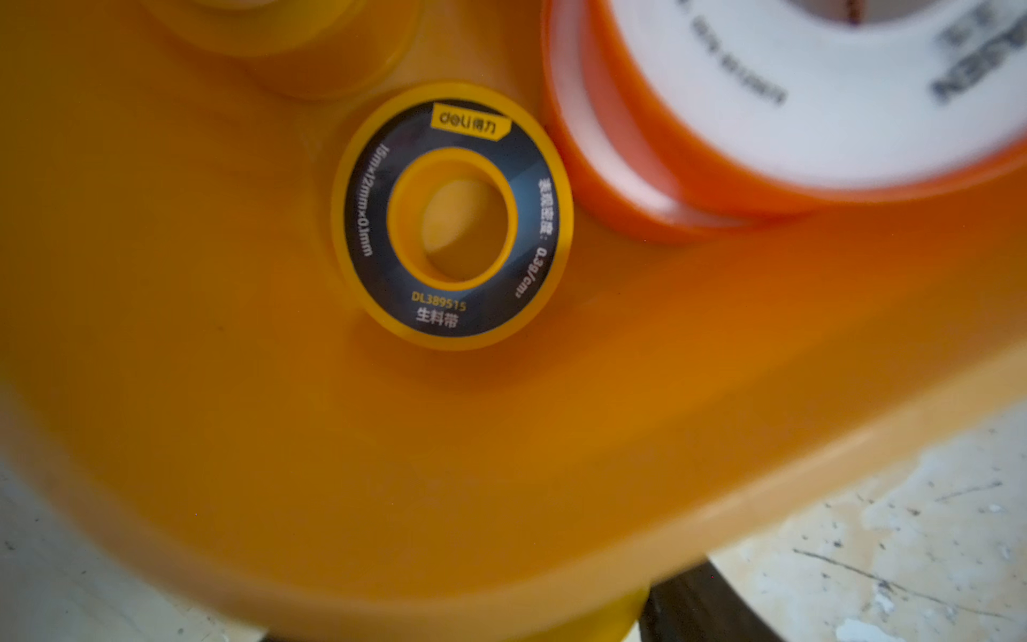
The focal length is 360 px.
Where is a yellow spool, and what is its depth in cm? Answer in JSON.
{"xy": [451, 135], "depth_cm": 7.7}
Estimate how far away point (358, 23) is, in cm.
7.6
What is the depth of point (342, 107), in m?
0.09
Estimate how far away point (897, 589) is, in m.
0.10
